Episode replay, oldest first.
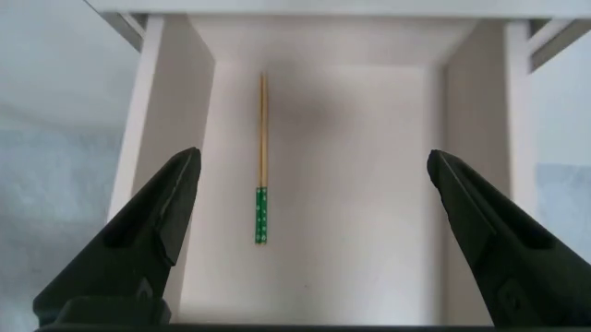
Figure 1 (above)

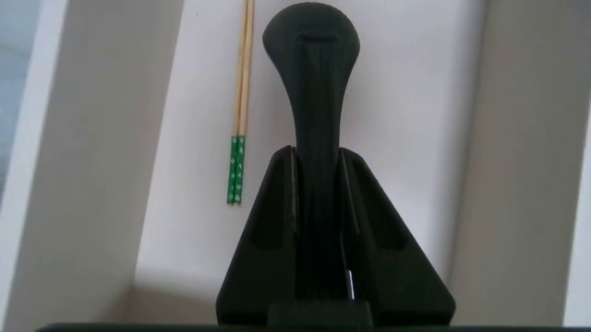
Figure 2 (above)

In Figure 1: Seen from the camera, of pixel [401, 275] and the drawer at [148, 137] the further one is pixel [401, 275].
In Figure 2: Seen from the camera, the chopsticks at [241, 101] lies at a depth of 0.338 metres.
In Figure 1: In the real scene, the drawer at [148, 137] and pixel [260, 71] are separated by 0.188 metres, point to point.
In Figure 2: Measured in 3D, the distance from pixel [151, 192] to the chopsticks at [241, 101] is 0.142 metres.
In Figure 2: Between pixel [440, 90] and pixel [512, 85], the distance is 0.082 metres.
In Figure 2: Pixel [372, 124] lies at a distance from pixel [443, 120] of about 0.075 metres.
